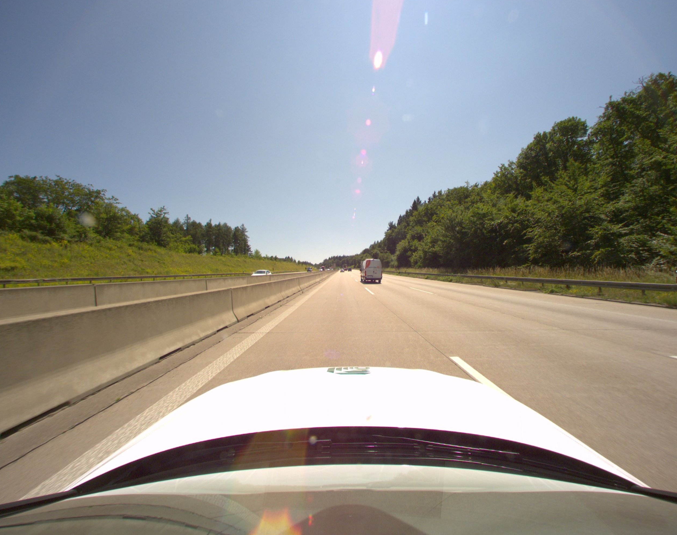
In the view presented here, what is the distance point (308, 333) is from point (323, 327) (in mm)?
752

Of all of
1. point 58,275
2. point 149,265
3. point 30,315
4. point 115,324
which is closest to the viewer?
point 115,324

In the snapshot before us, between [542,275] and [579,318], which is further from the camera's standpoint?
[542,275]

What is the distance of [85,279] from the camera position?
2405 cm

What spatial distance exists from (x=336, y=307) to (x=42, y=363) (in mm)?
8725

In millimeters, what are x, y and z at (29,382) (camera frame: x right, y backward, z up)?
(-3179, -2776, -1168)

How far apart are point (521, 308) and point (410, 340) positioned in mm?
7188

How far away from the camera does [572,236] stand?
22176mm

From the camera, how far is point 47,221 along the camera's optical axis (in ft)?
108

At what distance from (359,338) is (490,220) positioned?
3139cm

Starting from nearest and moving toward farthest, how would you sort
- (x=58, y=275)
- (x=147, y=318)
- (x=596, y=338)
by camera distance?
1. (x=147, y=318)
2. (x=596, y=338)
3. (x=58, y=275)

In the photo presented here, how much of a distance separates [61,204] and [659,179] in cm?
10350

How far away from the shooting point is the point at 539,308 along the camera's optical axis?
32.8 feet

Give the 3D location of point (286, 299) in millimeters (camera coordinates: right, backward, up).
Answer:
(-2797, -14115, -1690)

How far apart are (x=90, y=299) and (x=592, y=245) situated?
29808 millimetres

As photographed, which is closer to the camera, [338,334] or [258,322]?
[338,334]

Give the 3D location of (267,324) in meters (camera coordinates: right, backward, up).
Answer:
(-2.10, -7.80, -1.67)

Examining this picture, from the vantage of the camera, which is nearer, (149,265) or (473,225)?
(473,225)

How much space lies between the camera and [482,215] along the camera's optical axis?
32.1 meters

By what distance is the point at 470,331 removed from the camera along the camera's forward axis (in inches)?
255

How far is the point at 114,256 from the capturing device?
1462 inches

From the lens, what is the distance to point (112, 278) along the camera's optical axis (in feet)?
87.8

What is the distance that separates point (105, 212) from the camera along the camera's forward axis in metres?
79.2
